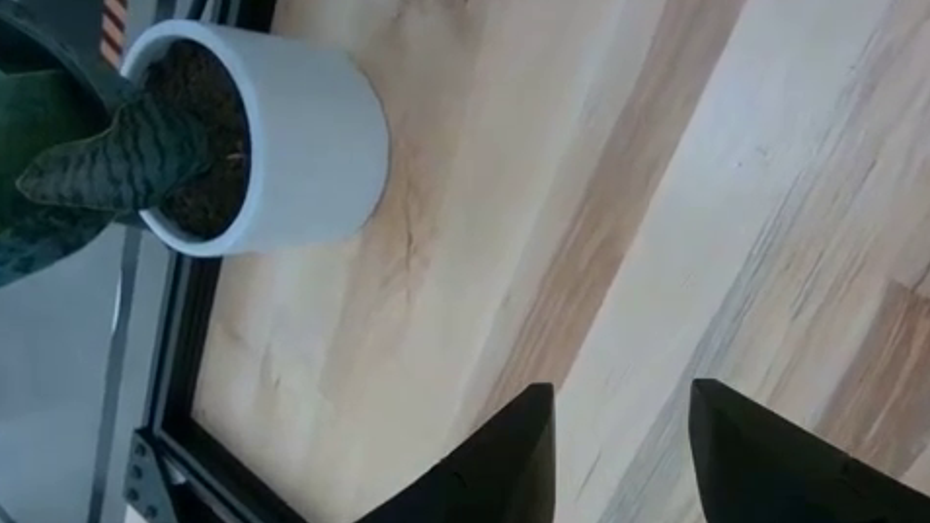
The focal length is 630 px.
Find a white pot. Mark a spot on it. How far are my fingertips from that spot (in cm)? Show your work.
Where the fingertips would meet: pixel (620, 410), depth ≈ 11.0 cm
White pot: pixel (310, 100), depth ≈ 26.9 cm
Forward = object depth − fingertip depth = 26.9 − 11.0 = 15.9 cm
Right of the fingertips ≈ -11.8 cm
Down from the fingertips ≈ -10.4 cm
Distance = √(forward² + right² + down²) = √(15.9² + (-11.8)² + (-10.4)²) = 22.4 cm
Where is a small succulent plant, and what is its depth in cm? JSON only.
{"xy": [63, 153], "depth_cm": 18.8}
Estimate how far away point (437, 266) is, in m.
0.31
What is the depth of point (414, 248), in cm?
31.3
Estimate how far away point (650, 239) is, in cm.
25.8
